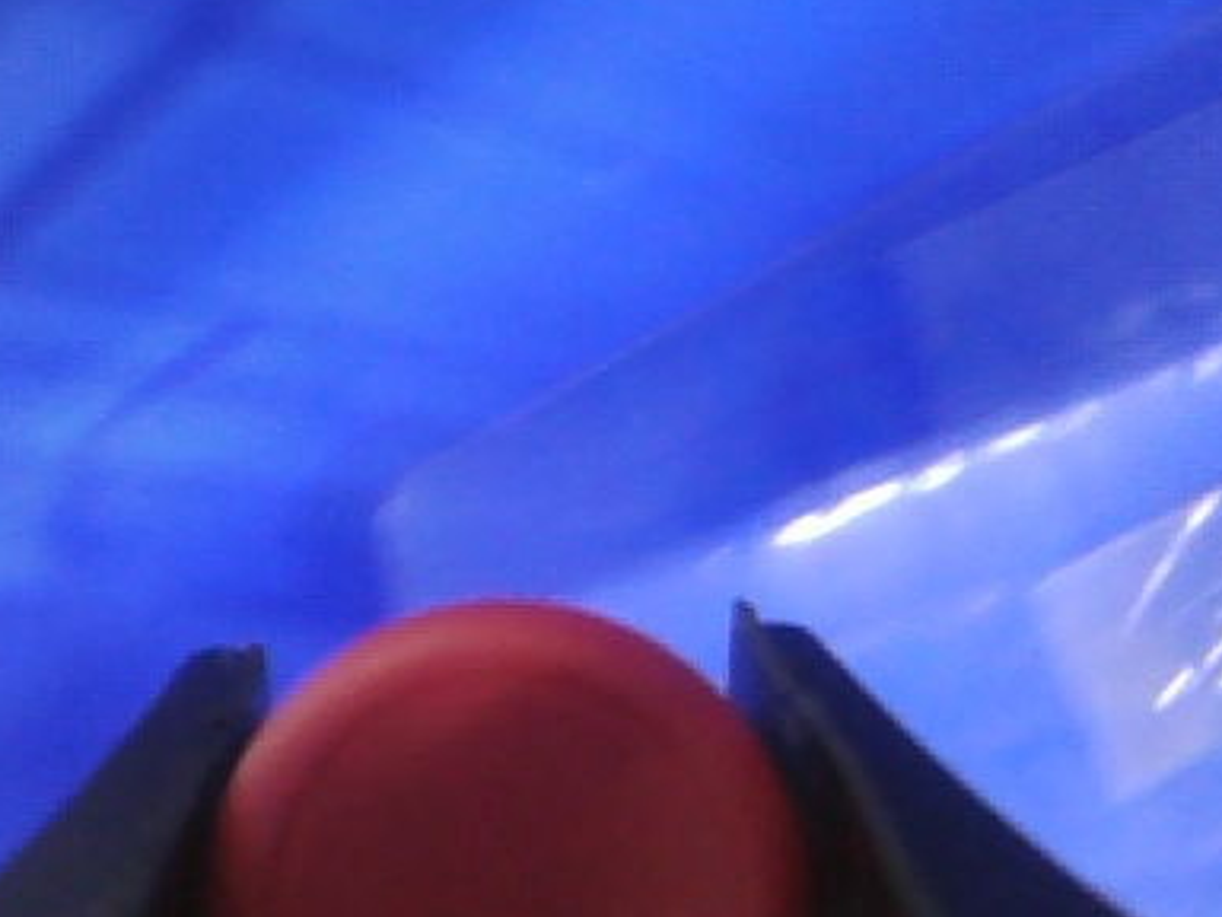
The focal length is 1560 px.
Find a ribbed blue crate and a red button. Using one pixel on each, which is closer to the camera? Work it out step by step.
Ribbed blue crate: at (660, 109), depth: about 22.8 cm
Red button: at (513, 896), depth: about 9.0 cm
Compare the depths: 9.0 < 22.8
Answer: red button
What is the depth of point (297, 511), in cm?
33.1
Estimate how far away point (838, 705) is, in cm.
9.8
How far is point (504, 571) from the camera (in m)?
0.320
